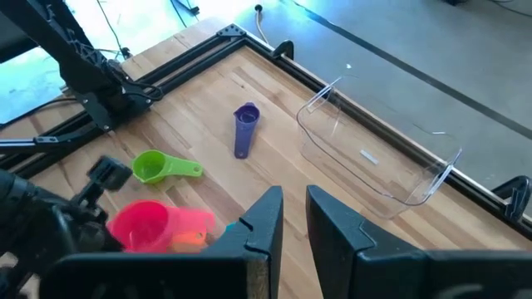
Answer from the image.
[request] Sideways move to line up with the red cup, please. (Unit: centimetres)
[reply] left by 22.6 centimetres
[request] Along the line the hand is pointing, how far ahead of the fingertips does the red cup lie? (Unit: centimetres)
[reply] 29.8 centimetres
